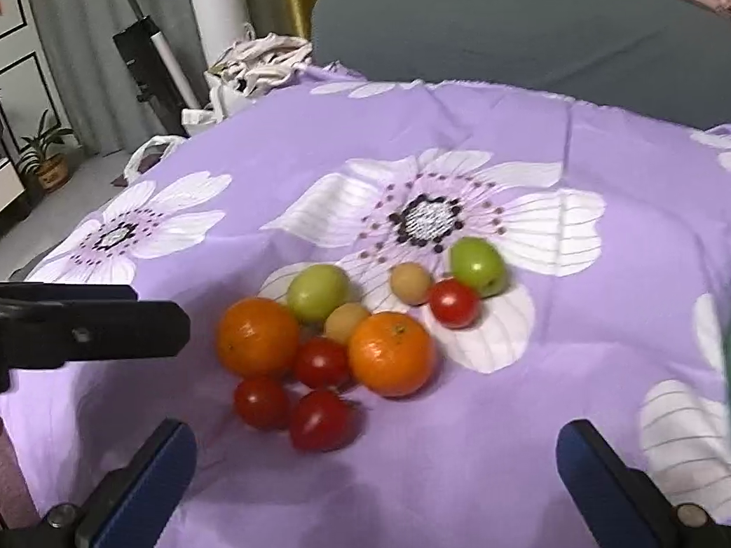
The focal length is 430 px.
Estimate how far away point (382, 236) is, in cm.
30.3
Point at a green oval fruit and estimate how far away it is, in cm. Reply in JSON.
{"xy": [478, 265], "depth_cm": 24.7}
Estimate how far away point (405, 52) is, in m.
0.636
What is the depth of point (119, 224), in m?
0.396
